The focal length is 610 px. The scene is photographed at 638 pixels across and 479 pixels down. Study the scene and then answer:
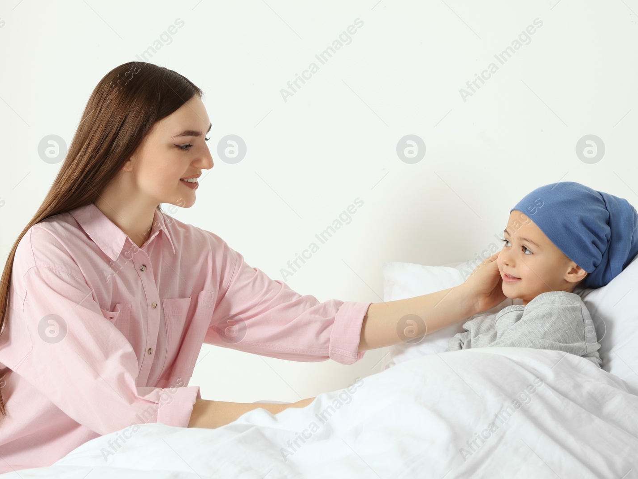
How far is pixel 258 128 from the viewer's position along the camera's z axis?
1862 mm

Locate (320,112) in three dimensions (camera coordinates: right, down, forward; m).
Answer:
(0.01, -0.37, 1.77)

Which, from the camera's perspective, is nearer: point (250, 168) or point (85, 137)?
point (85, 137)

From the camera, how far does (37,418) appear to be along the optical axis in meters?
1.14

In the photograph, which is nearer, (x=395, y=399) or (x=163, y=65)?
(x=395, y=399)

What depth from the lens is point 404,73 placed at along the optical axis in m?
1.66

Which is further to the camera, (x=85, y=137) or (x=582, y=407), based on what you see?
(x=85, y=137)

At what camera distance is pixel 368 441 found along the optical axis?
2.75 ft

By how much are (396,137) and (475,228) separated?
0.34 m

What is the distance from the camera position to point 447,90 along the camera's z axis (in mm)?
1618

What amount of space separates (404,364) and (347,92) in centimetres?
97

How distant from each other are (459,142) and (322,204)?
0.43 meters

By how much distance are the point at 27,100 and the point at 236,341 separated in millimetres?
1386

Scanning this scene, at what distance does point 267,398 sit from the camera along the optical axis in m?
1.99

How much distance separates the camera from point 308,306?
1452 millimetres

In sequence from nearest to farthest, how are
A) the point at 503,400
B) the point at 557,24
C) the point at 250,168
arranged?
the point at 503,400, the point at 557,24, the point at 250,168

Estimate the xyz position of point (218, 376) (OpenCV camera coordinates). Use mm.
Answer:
(-339, 461, 2041)

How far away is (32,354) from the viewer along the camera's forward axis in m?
1.10

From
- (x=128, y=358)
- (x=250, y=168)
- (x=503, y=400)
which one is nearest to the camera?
(x=503, y=400)

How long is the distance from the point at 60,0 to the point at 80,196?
4.17 feet

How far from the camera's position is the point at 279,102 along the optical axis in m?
1.82

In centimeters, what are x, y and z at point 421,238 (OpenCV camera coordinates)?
(29, 0, 170)

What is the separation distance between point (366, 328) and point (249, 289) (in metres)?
0.29
